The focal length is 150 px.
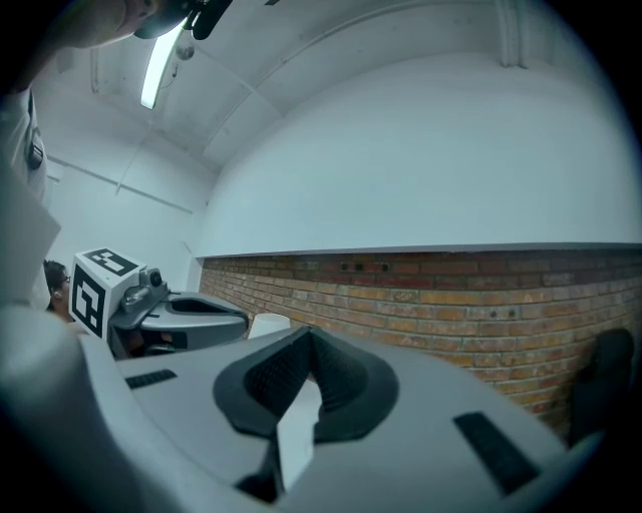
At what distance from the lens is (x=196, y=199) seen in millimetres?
2060

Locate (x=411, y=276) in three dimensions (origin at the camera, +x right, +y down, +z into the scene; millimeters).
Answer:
(384, 75, 539)

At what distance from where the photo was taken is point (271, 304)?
38.49 inches

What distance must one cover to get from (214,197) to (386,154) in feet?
7.97

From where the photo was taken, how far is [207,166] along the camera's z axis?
2.18m

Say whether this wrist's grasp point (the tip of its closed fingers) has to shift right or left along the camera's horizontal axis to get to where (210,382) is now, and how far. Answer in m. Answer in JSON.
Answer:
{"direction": "left", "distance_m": 0.031}

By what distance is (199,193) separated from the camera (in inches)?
82.54

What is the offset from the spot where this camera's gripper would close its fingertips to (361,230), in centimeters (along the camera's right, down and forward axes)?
(18.6, -15.4, 45.5)

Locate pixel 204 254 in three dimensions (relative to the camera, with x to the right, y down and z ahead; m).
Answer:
(-1.423, -0.030, 1.702)

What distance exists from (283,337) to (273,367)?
0.074 feet

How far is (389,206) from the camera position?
1.685 ft

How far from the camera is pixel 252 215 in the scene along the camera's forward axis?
3.552 ft

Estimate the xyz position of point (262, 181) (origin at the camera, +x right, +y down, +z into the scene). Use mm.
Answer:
(-428, -618, 1128)

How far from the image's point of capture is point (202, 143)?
67.43 inches

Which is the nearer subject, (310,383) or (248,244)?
(310,383)

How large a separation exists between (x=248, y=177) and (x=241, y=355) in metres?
1.66

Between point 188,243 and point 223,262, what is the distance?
39.74 inches

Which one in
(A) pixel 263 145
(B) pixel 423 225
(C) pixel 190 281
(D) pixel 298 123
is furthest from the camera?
(C) pixel 190 281

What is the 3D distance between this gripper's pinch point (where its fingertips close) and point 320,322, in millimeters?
687

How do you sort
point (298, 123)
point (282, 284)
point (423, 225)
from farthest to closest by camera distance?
point (298, 123) > point (282, 284) > point (423, 225)

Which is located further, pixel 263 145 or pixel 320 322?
pixel 263 145

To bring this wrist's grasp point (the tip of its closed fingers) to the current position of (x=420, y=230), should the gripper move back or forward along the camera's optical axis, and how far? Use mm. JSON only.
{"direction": "forward", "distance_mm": 330}

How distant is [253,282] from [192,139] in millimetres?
2514

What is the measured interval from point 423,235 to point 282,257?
81.5cm

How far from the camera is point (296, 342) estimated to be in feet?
0.29

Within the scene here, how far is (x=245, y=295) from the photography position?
1195 millimetres

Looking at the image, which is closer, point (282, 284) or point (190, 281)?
point (282, 284)
